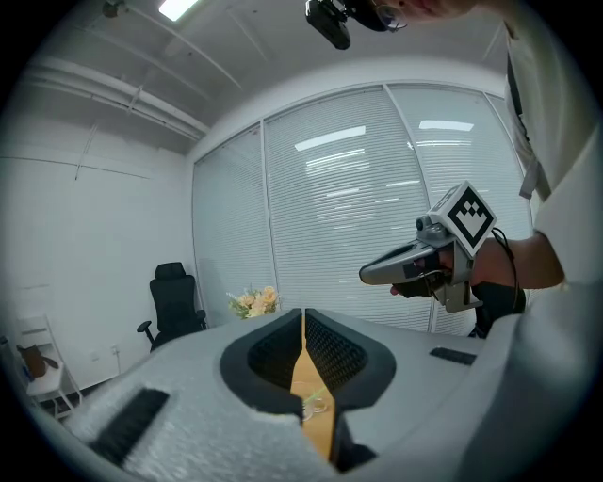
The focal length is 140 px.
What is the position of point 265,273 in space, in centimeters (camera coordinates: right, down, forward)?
(-28.8, 26.0, 108.3)

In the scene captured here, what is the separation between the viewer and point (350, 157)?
0.848 metres

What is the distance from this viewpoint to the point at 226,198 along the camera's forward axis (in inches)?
48.12

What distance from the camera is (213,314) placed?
1370mm

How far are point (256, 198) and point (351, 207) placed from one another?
734mm

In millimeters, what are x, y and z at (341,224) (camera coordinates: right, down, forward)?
(253, -102, 885)

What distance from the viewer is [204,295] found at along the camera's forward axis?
1.404m

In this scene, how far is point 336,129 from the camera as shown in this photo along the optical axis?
0.866 meters

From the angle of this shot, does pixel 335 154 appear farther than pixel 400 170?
Yes

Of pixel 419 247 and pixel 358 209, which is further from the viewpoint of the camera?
pixel 358 209

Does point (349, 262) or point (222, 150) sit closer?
point (349, 262)

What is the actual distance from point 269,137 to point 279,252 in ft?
3.235

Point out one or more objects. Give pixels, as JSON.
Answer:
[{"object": "cup", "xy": [317, 403]}]

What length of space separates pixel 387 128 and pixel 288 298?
142.8 cm

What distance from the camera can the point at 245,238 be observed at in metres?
1.143

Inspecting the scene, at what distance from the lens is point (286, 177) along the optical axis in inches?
39.67

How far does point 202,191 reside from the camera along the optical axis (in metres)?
1.370

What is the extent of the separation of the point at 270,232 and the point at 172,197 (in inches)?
59.31
